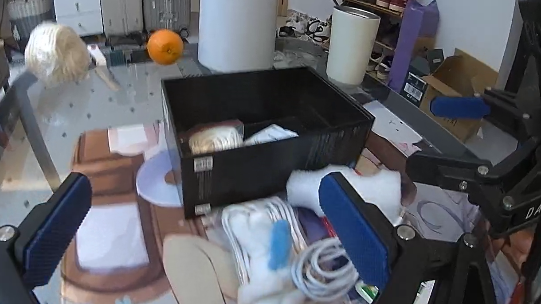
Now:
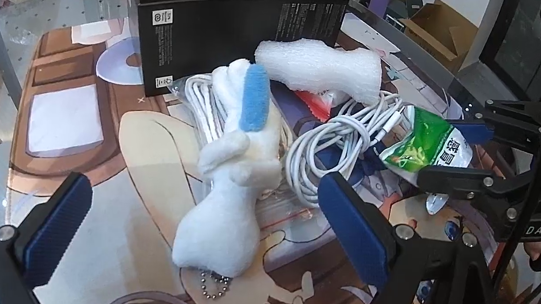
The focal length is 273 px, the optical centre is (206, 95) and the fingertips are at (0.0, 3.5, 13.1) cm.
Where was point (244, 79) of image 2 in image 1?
[273, 234]
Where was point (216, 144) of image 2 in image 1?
[253, 289]
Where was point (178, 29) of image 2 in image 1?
[216, 172]
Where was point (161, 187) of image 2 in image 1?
out of view
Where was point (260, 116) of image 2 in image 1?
[286, 258]
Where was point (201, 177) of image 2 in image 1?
[238, 301]
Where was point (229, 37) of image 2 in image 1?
[263, 171]
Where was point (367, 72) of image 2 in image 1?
[388, 193]
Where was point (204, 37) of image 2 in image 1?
[240, 173]
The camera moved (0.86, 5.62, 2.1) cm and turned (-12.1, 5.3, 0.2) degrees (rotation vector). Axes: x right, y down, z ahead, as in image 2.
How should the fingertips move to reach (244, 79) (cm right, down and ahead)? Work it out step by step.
In image 1: (273, 234)
Lens distortion: too large to triangulate
Estimated depth ≈ 14.6 cm
Right of the camera = (x − centre x) × depth / focal length = (244 − 206) × 14.6 / 273 = 2.0 cm
Down from the camera = (y − centre y) × depth / focal length = (79 − 95) × 14.6 / 273 = -0.9 cm
Offset = (right, down, depth) − fingertips = (2.0, -0.9, 14.6) − (0.0, 3.5, 13.1) = (2.0, -4.4, 1.5) cm
Is that point where the fingertips would close? no
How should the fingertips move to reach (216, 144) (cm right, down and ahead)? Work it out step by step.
In image 1: (253, 289)
Lens distortion: too large to triangulate
Estimated depth ≈ 12.0 cm
Right of the camera = (x − centre x) × depth / focal length = (216 − 206) × 12.0 / 273 = 0.4 cm
Down from the camera = (y − centre y) × depth / focal length = (144 − 95) × 12.0 / 273 = 2.2 cm
Offset = (right, down, depth) − fingertips = (0.4, 2.2, 12.0) − (0.0, 3.5, 13.1) = (0.4, -1.3, -1.1) cm
Is that point where the fingertips would close? maybe
